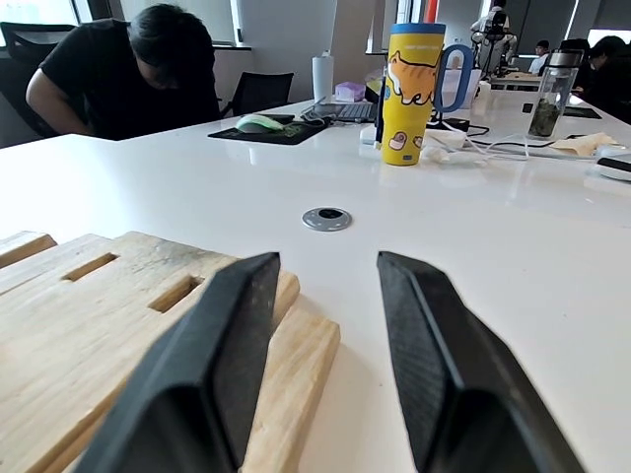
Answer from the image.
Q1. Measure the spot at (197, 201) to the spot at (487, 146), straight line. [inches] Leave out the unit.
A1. 23.1

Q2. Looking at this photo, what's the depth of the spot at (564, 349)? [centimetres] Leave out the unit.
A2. 18.9

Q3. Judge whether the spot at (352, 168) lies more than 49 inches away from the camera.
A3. no

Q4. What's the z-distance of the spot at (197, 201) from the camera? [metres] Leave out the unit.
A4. 0.395

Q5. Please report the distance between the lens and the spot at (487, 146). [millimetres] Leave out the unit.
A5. 631

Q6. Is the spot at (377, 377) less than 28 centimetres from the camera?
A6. yes

